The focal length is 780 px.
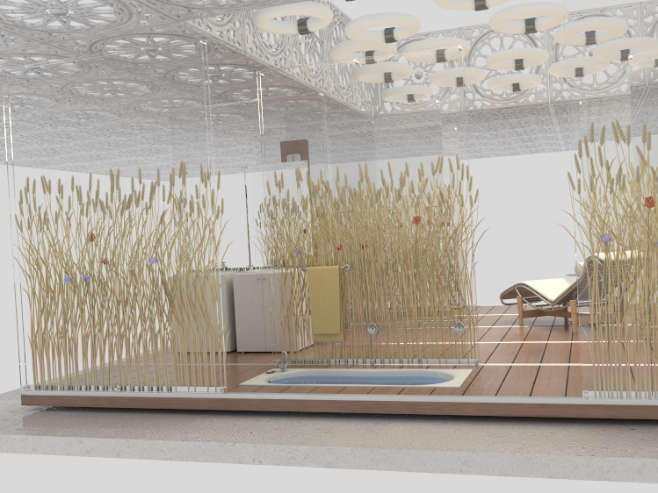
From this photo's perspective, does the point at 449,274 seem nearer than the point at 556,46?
Yes

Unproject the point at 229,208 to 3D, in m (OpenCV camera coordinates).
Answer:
(-1.07, -0.41, 8.34)

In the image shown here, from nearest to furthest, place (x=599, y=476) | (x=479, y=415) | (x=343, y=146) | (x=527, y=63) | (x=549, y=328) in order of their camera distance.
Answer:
(x=599, y=476), (x=479, y=415), (x=343, y=146), (x=549, y=328), (x=527, y=63)

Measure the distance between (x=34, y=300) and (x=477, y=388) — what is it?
351 centimetres

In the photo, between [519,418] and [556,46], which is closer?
[519,418]

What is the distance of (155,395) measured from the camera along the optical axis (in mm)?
5881

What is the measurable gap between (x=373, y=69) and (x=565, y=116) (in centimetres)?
657

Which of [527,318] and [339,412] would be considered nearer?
[339,412]

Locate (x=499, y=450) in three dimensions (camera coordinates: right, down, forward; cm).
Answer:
(97, 117, 446)

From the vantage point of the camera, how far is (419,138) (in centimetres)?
645

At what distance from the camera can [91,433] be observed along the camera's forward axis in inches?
211

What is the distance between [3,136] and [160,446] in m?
7.37

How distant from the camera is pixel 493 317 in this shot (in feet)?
31.8

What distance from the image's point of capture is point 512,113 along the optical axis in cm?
1162

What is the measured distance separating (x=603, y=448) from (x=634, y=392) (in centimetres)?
59

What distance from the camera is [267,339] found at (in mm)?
7660

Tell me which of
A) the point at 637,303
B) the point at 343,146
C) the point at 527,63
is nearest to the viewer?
the point at 637,303

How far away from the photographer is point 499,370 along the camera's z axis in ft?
19.9

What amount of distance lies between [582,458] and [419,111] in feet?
10.5

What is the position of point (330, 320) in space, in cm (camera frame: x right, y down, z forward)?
(1, 63, 664)

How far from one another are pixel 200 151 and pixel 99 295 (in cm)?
139

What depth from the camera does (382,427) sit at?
16.8ft

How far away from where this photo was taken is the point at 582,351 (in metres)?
4.90
